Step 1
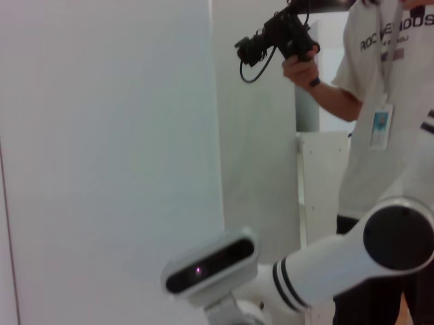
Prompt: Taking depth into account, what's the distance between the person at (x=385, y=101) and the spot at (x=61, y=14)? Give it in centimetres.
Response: ~72.8cm

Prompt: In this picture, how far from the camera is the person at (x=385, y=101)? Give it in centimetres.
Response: Maybe 98.3cm.

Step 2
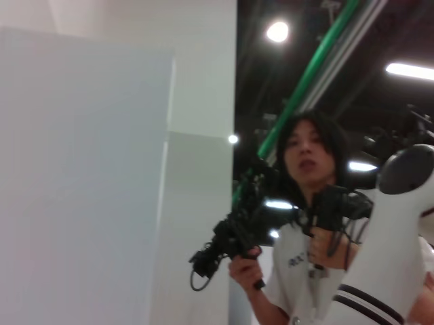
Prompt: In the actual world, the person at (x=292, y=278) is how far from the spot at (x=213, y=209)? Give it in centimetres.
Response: I get 109.3cm.

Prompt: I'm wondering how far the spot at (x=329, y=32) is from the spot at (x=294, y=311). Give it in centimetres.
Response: Straight line: 425.6cm.

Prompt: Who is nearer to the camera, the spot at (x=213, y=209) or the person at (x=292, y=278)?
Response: The person at (x=292, y=278) sits closer.

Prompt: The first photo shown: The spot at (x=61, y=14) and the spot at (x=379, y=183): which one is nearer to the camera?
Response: The spot at (x=61, y=14) is in front.

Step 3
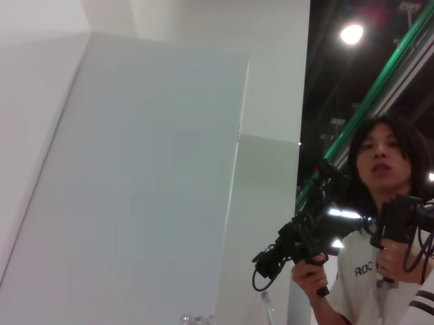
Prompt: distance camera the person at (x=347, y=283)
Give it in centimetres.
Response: Roughly 117.9cm.

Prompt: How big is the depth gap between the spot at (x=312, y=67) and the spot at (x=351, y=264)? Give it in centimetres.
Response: Something like 502.1cm.

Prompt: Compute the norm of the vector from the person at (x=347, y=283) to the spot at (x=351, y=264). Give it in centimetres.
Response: Looks like 5.3cm.

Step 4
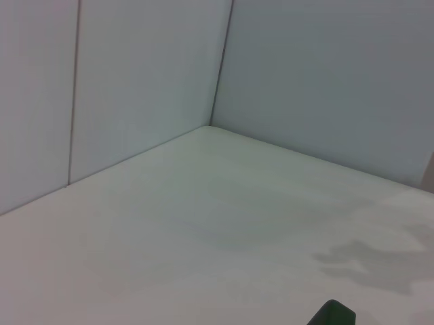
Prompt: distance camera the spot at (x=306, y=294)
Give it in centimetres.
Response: It's roughly 37.2cm from the lens.

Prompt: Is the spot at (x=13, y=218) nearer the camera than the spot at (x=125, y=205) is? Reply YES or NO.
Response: YES

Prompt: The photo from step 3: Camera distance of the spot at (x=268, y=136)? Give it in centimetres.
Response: Somewhere near 243.7cm.

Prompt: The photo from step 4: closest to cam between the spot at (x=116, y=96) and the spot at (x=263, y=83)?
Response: That's the spot at (x=116, y=96).

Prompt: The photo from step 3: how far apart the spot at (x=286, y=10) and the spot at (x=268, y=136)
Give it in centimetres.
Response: My estimate is 102.6cm.

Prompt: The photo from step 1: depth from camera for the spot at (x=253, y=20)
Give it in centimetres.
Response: I'd estimate 197.5cm.

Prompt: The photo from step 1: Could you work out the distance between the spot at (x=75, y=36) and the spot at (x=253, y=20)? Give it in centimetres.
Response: Roughly 141.5cm.

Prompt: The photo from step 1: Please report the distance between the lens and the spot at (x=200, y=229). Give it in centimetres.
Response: It's 74.9cm away.

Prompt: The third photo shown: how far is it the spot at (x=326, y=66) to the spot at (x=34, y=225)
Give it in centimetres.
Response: Around 590.9cm.

